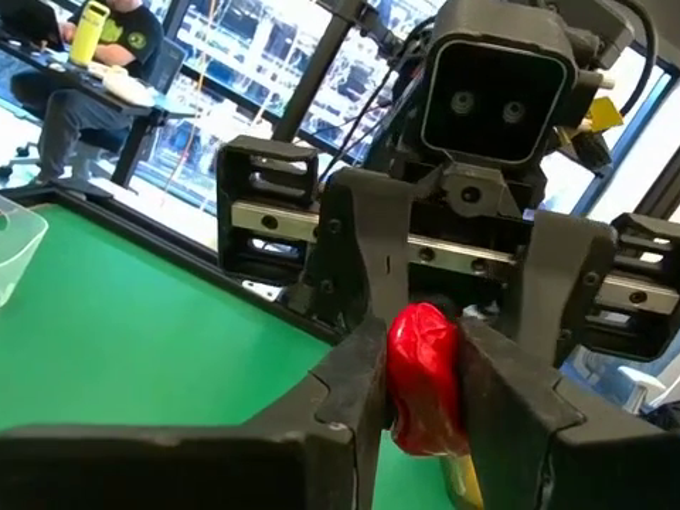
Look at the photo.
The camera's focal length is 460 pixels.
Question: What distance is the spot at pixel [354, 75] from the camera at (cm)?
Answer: 327.2cm.

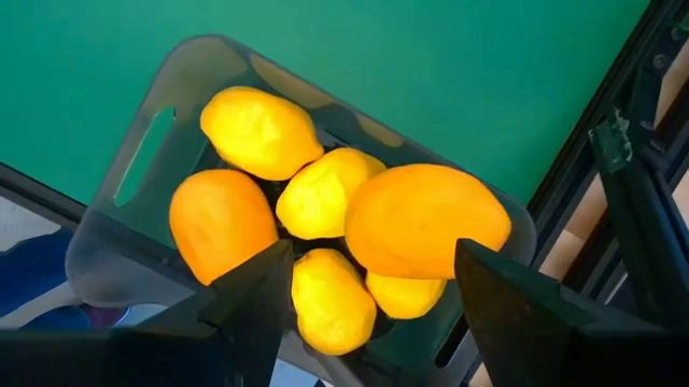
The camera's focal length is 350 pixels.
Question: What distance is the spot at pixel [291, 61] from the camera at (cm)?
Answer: 23.2cm.

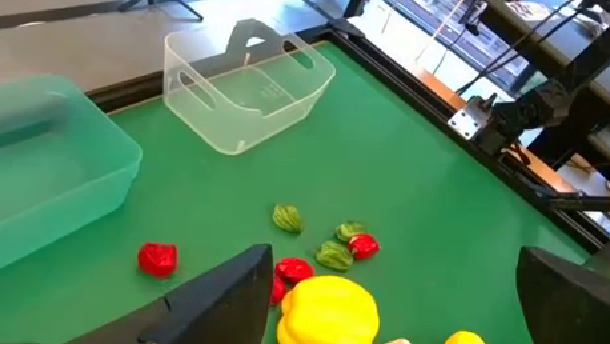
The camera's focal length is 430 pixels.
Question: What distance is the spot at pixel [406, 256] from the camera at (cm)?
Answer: 52.2cm.

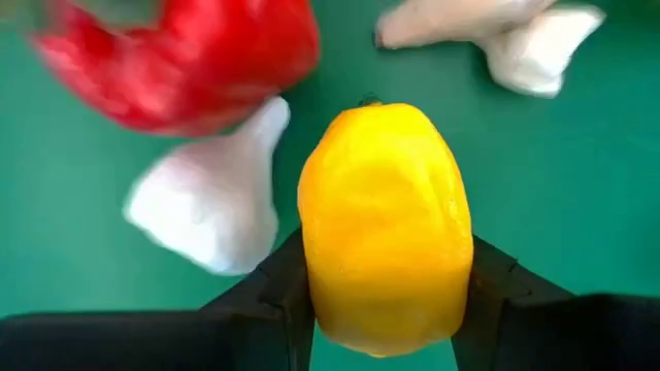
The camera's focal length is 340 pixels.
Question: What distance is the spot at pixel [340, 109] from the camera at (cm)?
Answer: 14.5cm.

